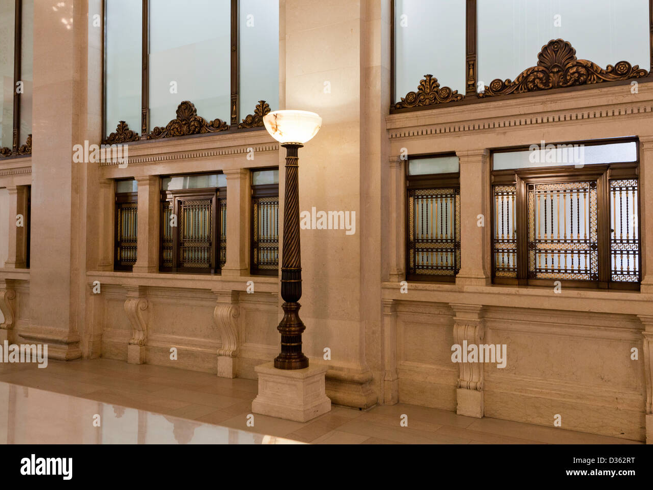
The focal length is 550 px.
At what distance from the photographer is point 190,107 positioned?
26.0 ft

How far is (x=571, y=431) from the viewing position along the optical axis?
5.30 meters

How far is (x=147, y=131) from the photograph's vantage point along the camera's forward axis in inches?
329

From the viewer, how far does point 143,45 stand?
8421 millimetres

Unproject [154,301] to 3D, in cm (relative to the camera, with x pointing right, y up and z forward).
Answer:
(-255, -84, 822)

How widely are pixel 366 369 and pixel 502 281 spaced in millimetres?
1739

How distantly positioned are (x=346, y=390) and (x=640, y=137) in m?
3.81

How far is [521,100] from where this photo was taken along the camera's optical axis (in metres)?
5.58

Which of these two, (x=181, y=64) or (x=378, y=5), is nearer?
(x=378, y=5)

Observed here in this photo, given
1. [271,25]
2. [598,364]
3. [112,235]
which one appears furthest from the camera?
[112,235]

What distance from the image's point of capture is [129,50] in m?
8.61

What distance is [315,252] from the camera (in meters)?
6.27

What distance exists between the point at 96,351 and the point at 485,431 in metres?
6.11

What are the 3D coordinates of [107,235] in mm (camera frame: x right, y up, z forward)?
(-3463, 158, 8750)

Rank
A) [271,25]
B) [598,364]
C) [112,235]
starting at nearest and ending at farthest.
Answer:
1. [598,364]
2. [271,25]
3. [112,235]

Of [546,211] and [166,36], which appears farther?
[166,36]

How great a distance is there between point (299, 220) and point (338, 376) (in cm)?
176

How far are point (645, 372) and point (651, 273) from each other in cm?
90

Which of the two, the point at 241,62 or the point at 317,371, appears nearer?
the point at 317,371

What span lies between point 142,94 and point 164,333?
3.64 metres

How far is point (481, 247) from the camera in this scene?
5.79 m

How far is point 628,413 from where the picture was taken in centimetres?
510

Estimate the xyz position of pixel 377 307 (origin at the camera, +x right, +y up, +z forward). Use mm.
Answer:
(569, -698, 6139)
